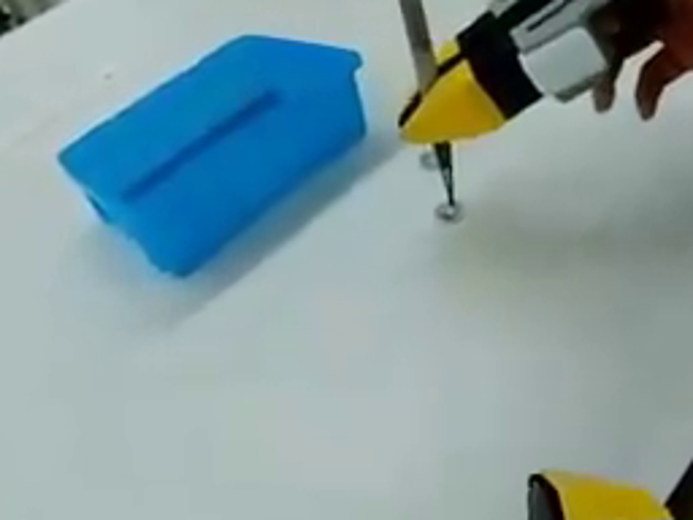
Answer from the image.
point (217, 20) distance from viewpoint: 23 inches
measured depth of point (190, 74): 14 inches
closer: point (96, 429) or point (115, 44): point (96, 429)
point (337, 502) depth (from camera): 8 inches
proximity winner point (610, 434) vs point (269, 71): point (610, 434)
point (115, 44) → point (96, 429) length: 21 inches
